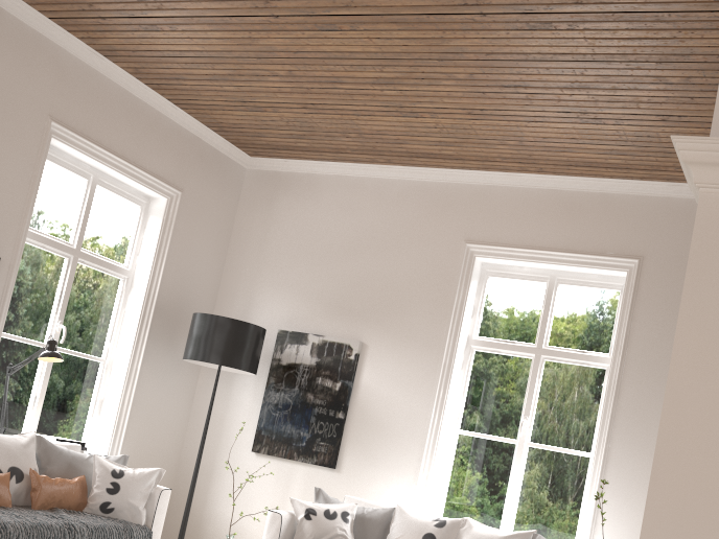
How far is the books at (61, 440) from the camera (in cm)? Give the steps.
Edges: (37, 431), (86, 448)
Real size ≈ 32.6 cm
Size in the image = sqrt((86 - 37)^2 + (448 - 431)^2) = 52 px
Focal length ≈ 930 px
Distance = focal length * real size / size in the image = 930 * 32.6 / 52 = 583.0 cm
